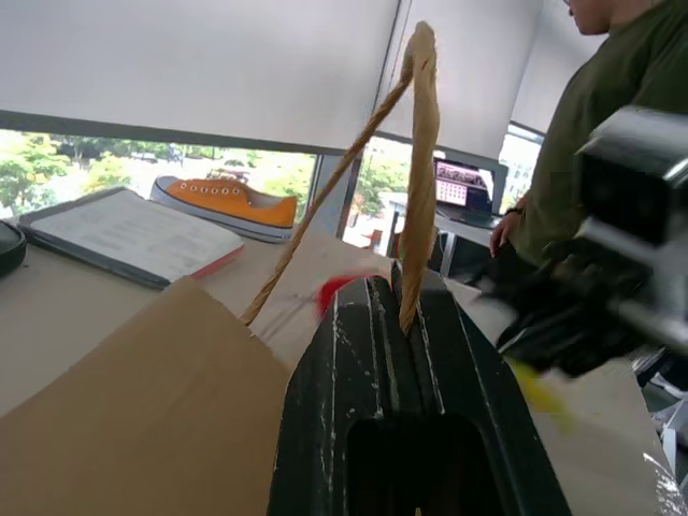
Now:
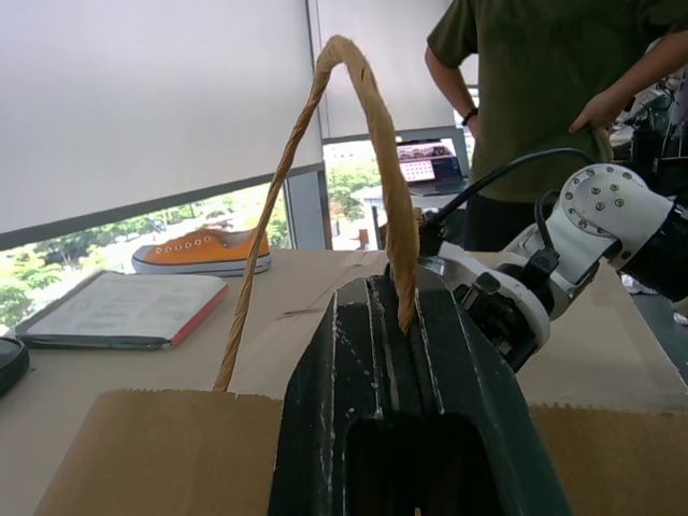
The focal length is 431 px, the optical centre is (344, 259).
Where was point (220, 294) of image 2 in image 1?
[235, 253]
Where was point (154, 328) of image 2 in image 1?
[160, 266]
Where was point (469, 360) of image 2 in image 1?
on the gripper
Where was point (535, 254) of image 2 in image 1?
moved
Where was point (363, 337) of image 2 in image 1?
on the gripper
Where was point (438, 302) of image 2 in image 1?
on the gripper
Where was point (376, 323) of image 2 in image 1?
on the gripper
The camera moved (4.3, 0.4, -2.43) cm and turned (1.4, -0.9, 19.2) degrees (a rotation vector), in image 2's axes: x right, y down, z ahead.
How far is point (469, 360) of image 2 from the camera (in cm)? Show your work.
Match in image 1: it moves with the camera, so can't triangulate
Depth ≈ 6.2 cm
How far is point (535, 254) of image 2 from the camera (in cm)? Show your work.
Match in image 1: it moved, so can't triangulate
Depth ≈ 28.3 cm
